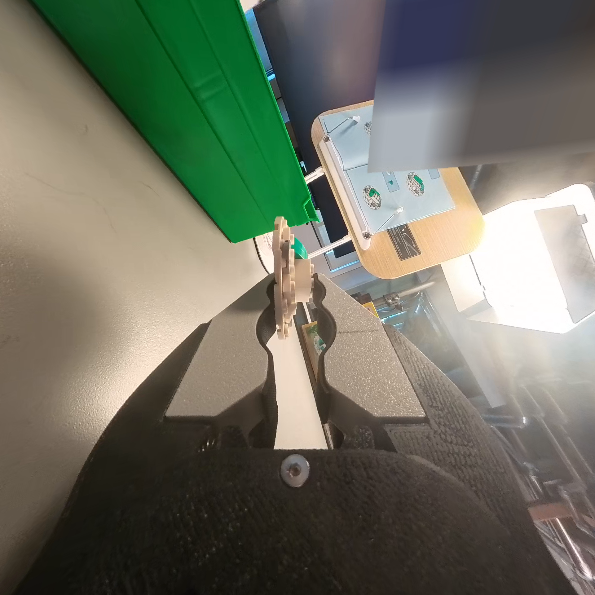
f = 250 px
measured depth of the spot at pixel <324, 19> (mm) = 968
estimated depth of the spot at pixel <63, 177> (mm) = 114
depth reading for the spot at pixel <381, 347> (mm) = 84
